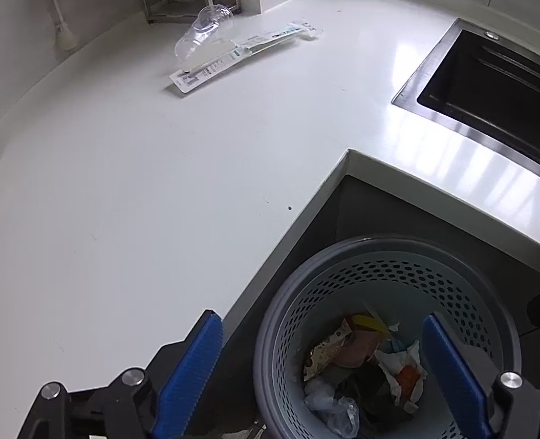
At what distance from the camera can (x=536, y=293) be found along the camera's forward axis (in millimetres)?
267

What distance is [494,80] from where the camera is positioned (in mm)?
487

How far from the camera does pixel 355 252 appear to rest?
311 millimetres

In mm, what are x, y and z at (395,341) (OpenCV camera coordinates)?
(199, 200, 453)

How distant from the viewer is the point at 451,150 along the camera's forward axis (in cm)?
27.6

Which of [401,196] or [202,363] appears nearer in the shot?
[202,363]

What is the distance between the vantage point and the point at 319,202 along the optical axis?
0.922ft

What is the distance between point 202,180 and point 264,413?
215mm

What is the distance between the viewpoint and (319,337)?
17.67 inches

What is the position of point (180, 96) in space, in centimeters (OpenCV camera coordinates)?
(-12.0, -15.7, 37.3)

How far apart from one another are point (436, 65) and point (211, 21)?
337mm

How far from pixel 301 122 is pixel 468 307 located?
0.280 metres

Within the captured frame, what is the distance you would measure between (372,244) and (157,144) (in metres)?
0.255

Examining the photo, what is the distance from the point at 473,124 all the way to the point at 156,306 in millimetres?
687

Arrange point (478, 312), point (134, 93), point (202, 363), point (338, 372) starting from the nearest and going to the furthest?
point (202, 363)
point (478, 312)
point (134, 93)
point (338, 372)

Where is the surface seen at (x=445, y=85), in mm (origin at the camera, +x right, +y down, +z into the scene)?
(328, -268, 499)

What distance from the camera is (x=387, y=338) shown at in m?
0.457

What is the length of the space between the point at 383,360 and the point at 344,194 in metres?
0.285

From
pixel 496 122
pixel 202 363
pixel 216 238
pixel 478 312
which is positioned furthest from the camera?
pixel 496 122

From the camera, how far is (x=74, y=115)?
405 millimetres

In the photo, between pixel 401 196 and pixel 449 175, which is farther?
pixel 401 196

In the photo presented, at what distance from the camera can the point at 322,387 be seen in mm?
413

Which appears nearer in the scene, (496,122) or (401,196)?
(401,196)
